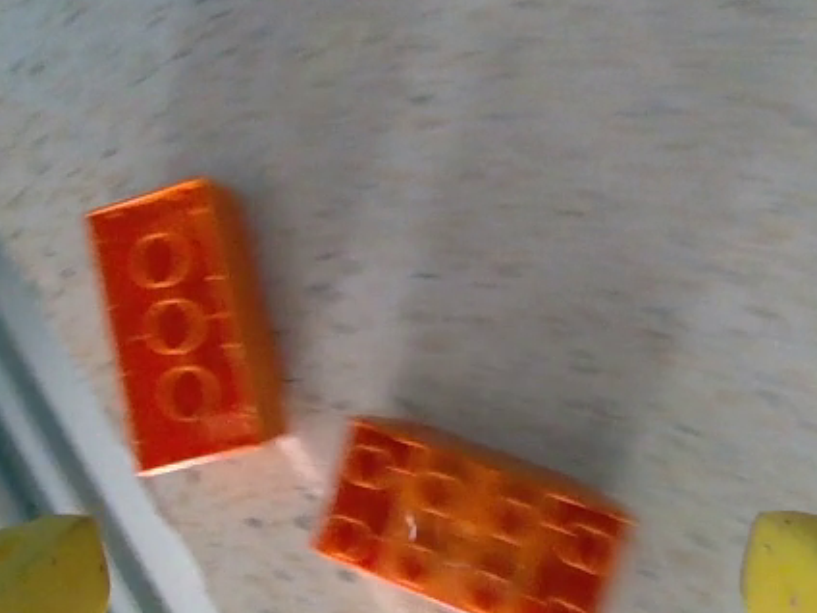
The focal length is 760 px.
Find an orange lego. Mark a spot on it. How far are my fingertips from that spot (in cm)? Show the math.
Where the fingertips would meet: pixel (422, 552), depth ~ 9.3 cm
Orange lego: pixel (187, 313), depth ~ 17.5 cm
Ahead = object depth - fingertip depth = 17.5 - 9.3 = 8.2 cm
Right of the fingertips ~ -5.3 cm
Down from the fingertips ~ -2.5 cm
Distance = sqrt(ahead**2 + right**2 + down**2) = sqrt(8.2**2 + (-5.3)**2 + (-2.5)**2) = 10.1 cm
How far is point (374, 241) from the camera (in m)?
0.19
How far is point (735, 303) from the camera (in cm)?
17.1
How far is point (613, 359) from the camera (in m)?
0.17
